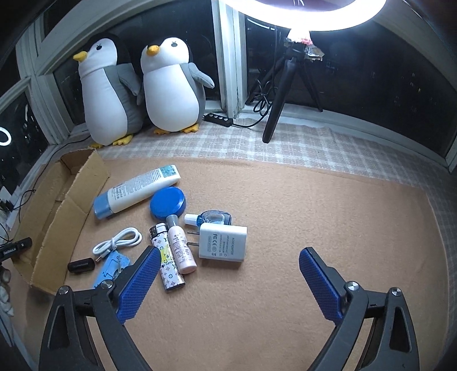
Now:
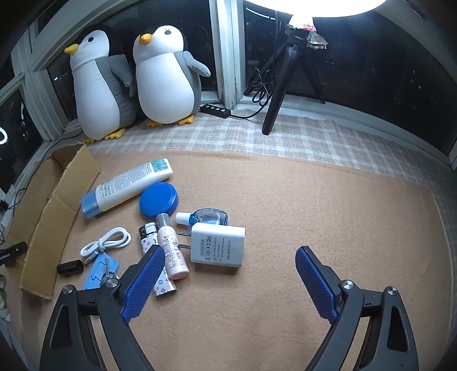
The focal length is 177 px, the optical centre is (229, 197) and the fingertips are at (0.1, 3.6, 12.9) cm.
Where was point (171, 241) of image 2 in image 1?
[181, 239]
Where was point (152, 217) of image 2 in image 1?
[162, 218]
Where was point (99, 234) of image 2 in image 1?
[111, 234]
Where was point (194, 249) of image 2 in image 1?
[202, 245]
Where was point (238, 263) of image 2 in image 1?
[241, 258]
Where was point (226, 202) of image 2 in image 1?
[229, 205]
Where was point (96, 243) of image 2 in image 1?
[108, 242]
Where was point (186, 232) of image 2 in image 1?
[194, 231]
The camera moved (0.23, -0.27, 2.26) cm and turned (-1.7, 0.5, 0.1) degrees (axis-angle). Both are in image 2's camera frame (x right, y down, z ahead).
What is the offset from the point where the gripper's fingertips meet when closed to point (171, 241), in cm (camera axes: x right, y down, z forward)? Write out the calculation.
Match in image 1: (181, 239)
Lens distortion: small
Corrected for the turn = (181, 239) rotated by (1.7, -0.5, -0.1) degrees = (180, 234)
Disparity in x = 180 − 171 = 9 px, too small to triangulate
Depth by eye ≈ 16.3 cm
Right of the camera ≈ -5.6 cm
Down from the camera ≈ 4.3 cm
From the fingertips = (right, down, depth) − fingertips = (-5.6, 4.3, 16.3) − (0.1, 3.6, 12.9) = (-5.7, 0.7, 3.4) cm
If I closed now, would that point be between the fingertips? no
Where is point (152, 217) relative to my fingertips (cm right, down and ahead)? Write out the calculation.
Match in image 1: (162, 218)
Lens distortion: small
Corrected for the turn = (162, 218) rotated by (1.7, -0.5, -0.1) degrees = (160, 213)
Disparity in x = 160 − 152 = 8 px, too small to triangulate
Depth by eye ≈ 19.1 cm
Right of the camera ≈ -8.9 cm
Down from the camera ≈ 2.3 cm
From the fingertips = (right, down, depth) − fingertips = (-8.9, 2.3, 19.1) − (0.1, 3.6, 12.9) = (-9.0, -1.3, 6.2) cm
If I closed now, would that point be between the fingertips? no
